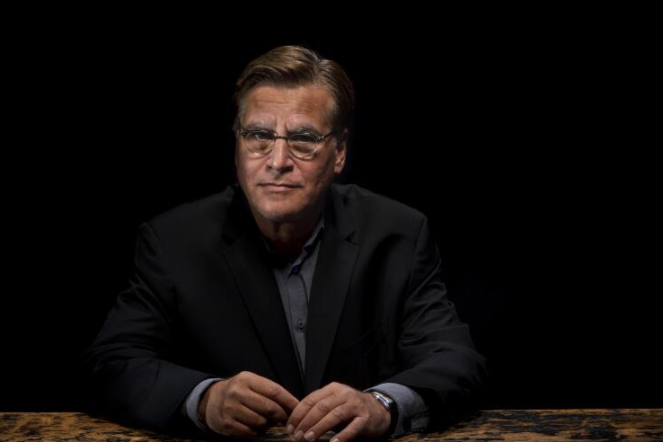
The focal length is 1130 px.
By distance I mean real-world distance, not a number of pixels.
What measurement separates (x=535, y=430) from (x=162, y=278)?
1204 mm

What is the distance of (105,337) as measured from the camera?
11.2 feet

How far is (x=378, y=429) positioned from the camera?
2969 millimetres

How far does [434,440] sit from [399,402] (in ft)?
0.46

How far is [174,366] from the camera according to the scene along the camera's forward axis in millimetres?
3215

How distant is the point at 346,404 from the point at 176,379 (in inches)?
20.6

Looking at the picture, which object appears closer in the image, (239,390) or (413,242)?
(239,390)

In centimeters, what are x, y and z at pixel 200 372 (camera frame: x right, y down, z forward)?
(-38, 44, 326)

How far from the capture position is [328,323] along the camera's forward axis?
3421 mm

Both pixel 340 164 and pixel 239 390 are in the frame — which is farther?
pixel 340 164

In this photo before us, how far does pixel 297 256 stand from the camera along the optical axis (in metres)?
3.56

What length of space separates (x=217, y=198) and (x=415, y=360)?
807mm

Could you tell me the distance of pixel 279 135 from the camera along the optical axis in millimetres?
3373

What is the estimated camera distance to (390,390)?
309cm

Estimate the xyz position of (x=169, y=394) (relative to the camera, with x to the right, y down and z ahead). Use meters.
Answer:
(-0.44, 0.47, 3.09)

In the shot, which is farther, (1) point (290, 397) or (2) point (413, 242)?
(2) point (413, 242)

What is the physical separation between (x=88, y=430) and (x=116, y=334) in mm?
344

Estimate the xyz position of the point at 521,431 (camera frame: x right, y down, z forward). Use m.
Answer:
(0.53, 0.59, 3.15)

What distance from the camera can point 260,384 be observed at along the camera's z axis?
2961 millimetres

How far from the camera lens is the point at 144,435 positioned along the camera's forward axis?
3.12 metres

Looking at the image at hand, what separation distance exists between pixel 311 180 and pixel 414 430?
81cm
